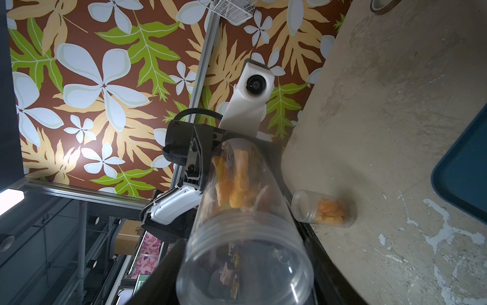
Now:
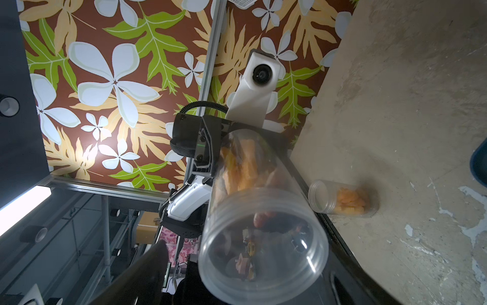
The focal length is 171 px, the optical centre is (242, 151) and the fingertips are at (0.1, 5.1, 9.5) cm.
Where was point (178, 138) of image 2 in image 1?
[171, 145]
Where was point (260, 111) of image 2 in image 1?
[255, 122]
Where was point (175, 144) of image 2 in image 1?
[167, 152]
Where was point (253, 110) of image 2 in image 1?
[247, 120]
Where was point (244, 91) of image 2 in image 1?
[238, 100]
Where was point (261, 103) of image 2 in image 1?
[255, 113]
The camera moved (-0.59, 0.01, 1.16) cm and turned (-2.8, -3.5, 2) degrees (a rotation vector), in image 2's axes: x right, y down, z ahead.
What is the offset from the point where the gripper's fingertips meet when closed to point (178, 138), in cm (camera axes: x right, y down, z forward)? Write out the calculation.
Match in image 1: (171, 145)
Lens distortion: small
With the camera's turn undone = (171, 145) rotated by (2.8, 3.5, -2) degrees = (182, 139)
Disparity in x = 182 - 178 = 4 px, too small to triangulate
Estimated depth ≈ 27.0 cm
Right of the camera = (x - centre x) * depth / focal length = (178 - 242) * 27.0 / 171 = -10.1 cm
Down from the camera = (y - centre y) * depth / focal length = (138 - 151) * 27.0 / 171 = -2.1 cm
From the fingertips = (right, down, depth) - fingertips = (-10.1, -2.1, 27.0) - (0.1, 5.1, 9.5) = (-10.2, -7.2, 17.5) cm
If I closed now, would that point be between the fingertips? no
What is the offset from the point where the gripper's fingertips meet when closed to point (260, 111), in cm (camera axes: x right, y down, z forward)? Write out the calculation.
Match in image 1: (255, 122)
Lens distortion: small
With the camera's turn undone = (255, 122) rotated by (2.8, 3.5, -2) degrees = (265, 112)
Disparity in x = 265 - 260 = 5 px, too small to triangulate
Estimated depth ≈ 21.0 cm
Right of the camera ≈ 2.3 cm
Down from the camera ≈ -4.6 cm
From the fingertips = (right, down, depth) - fingertips = (2.3, -4.6, 21.0) - (0.1, 5.1, 9.5) = (2.2, -9.7, 11.5) cm
If I closed now, would that point be between the fingertips? no
